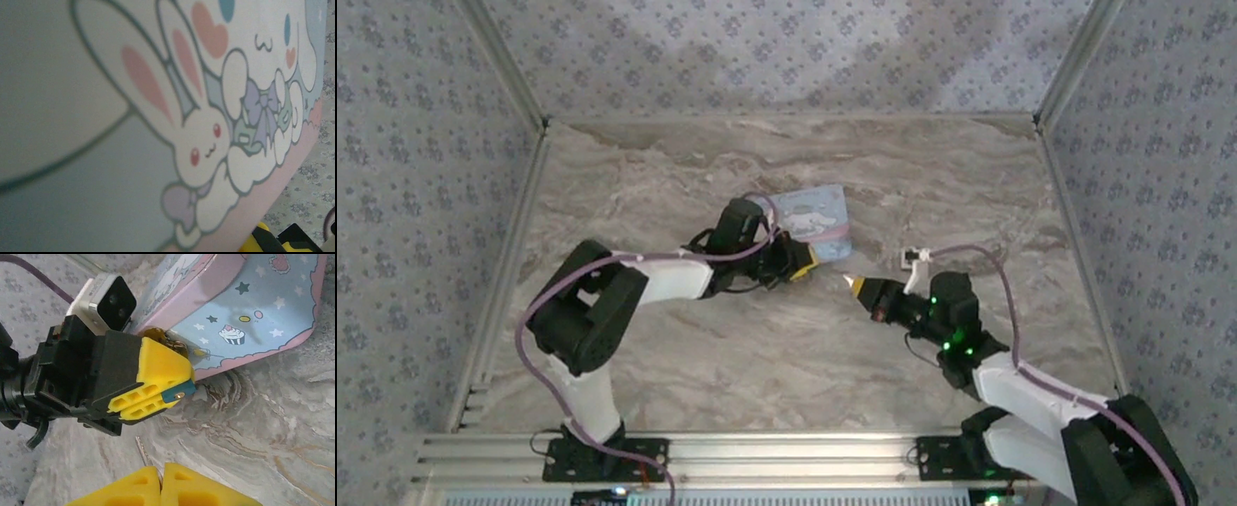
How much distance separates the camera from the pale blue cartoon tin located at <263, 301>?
Close to 13.9 centimeters.
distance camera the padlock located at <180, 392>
17.4 centimeters from the camera.
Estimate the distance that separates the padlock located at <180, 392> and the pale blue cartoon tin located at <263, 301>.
The distance is about 7.4 centimeters.
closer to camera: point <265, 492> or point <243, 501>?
point <243, 501>
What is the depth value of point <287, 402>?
I'd say 19.8 centimeters.
